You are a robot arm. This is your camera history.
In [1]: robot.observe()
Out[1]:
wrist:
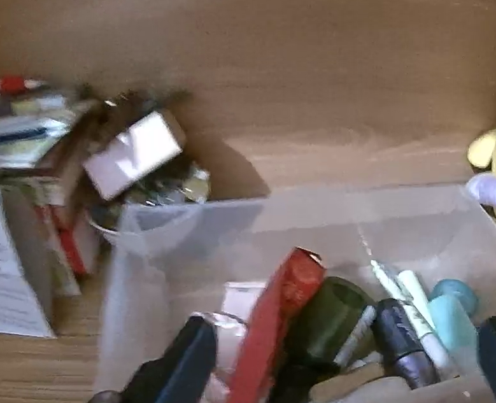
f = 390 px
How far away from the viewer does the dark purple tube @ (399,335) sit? It's about 225mm away.
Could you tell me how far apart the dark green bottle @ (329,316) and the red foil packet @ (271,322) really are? The distance is about 34mm.
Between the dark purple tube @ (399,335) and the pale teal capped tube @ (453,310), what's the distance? 46mm or so.
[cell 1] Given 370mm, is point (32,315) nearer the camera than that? yes
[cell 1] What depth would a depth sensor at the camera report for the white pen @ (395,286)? The white pen @ (395,286) sits about 277mm away.
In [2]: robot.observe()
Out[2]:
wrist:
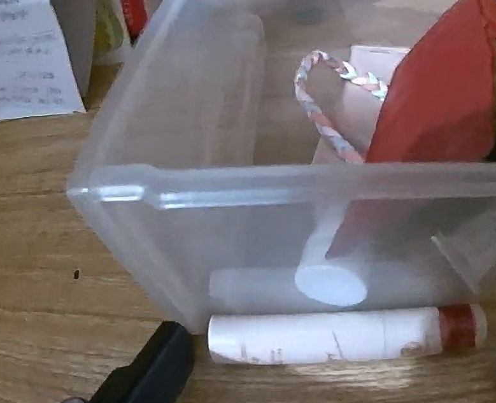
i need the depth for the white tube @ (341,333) It's about 104mm away.
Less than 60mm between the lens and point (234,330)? no
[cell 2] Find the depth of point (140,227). Maybe 67mm.
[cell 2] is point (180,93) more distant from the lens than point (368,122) no
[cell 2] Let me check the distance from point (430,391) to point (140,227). Looks like 98mm.
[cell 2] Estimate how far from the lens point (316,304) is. Close to 107mm.
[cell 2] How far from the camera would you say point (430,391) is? Point (430,391) sits about 102mm away.
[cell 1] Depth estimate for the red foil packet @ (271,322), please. Its depth is about 218mm.
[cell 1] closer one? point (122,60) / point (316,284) The nearer one is point (316,284).
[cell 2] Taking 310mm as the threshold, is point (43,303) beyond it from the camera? no
